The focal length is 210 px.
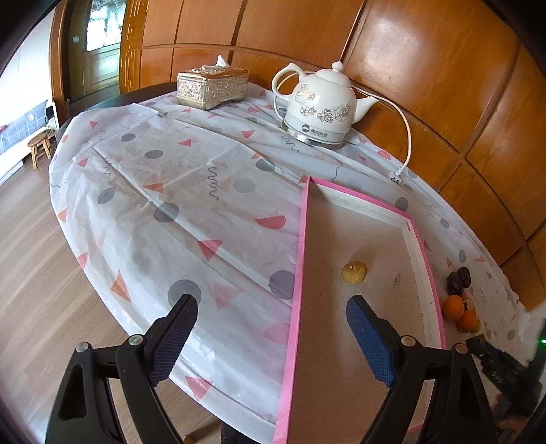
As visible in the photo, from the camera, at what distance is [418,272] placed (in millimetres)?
247

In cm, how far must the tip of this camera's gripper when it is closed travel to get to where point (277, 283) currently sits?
6.7

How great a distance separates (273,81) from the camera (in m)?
0.37

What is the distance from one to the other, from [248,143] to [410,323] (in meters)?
0.37

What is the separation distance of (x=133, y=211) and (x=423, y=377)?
0.28 metres

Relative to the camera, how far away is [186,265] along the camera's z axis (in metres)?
0.18

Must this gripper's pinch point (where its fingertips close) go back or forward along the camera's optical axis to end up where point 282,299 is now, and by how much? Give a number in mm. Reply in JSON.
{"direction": "forward", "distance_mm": 57}

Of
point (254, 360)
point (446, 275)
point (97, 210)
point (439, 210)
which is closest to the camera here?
point (254, 360)

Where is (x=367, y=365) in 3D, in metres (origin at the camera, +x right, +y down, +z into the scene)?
(0.093, 0.123, 0.160)

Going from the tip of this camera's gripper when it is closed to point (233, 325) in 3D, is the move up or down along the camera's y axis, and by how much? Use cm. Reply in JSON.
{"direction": "down", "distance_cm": 3.9}

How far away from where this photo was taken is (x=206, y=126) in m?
0.37

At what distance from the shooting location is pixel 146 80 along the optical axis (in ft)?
2.53

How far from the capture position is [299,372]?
0.15 metres

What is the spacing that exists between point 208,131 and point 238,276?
29.3 cm

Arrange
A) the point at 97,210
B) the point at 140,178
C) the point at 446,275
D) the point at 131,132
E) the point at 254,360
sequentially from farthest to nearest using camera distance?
the point at 131,132 > the point at 446,275 > the point at 140,178 > the point at 97,210 > the point at 254,360

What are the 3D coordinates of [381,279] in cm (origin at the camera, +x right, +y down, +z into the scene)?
(13.4, 5.0, 22.9)

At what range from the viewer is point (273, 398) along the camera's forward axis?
0.443 ft

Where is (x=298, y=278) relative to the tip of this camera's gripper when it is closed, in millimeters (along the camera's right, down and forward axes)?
(25, 1, 56)

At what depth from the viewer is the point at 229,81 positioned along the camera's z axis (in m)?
0.41

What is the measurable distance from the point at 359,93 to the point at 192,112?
0.42 metres

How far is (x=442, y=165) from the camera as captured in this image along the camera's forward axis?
0.38 meters

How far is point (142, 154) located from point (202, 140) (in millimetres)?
108

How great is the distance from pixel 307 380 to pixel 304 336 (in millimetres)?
41

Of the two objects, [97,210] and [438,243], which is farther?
[438,243]

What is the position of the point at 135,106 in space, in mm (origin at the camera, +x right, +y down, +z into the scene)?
(-361, -350, 386)

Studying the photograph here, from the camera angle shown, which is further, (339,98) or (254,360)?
(339,98)

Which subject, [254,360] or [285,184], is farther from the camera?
[285,184]
